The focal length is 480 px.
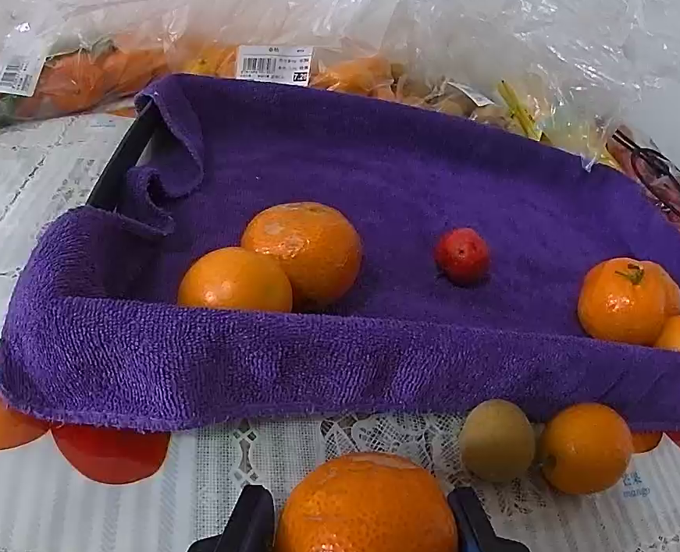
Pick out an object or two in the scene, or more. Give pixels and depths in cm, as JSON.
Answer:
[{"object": "purple towel", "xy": [365, 179], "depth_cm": 26.7}]

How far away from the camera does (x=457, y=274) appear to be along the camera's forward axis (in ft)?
0.658

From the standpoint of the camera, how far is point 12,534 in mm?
92

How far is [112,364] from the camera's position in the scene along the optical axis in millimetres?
114

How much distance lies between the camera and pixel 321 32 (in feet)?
1.030

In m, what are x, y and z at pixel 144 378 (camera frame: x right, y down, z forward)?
(-0.051, 0.025, 0.115)

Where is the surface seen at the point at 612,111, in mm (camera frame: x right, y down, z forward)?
(175, -118, 270)

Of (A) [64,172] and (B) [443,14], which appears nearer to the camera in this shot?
(A) [64,172]

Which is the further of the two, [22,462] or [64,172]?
[64,172]

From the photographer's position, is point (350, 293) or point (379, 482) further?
point (350, 293)

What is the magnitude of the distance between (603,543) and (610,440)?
38mm

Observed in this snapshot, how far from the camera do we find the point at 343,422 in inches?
5.73

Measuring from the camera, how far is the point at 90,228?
14.0 cm

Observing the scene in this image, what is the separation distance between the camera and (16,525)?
94mm

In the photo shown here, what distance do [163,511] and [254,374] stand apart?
4.5 centimetres

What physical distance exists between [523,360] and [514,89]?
28.4 centimetres

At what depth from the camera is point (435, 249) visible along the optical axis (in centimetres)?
20.6

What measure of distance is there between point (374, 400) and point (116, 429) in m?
0.077
